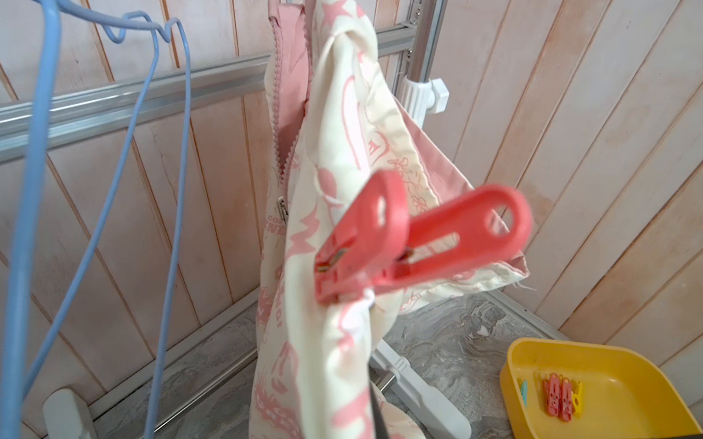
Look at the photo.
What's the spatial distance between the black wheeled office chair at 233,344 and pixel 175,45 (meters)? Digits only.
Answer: No black wheeled office chair in this image
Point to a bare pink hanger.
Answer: Bare pink hanger not found
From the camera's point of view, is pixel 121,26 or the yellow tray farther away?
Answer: yellow tray
